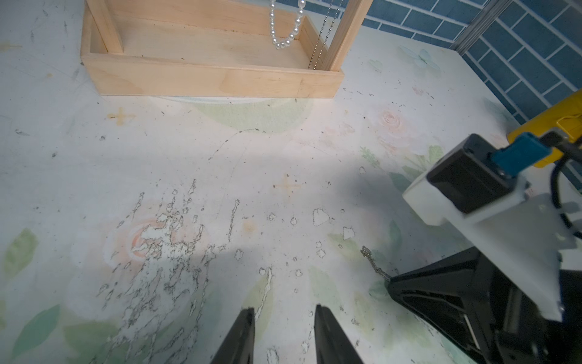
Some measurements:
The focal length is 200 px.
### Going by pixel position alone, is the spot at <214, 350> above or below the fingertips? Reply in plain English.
In the picture, the spot at <214, 350> is below the fingertips.

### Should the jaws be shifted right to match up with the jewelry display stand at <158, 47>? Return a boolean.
false

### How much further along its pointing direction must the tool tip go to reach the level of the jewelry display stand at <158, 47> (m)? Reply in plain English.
The gripper's remaining advance to be level with the jewelry display stand at <158, 47> is 0.252 meters.

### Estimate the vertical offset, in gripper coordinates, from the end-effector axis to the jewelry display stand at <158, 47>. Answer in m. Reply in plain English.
The up/down move of the end effector in its own frame that lines it up with the jewelry display stand at <158, 47> is 0.129 meters up.

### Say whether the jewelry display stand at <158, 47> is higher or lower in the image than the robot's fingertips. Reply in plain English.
The jewelry display stand at <158, 47> is higher in the image.

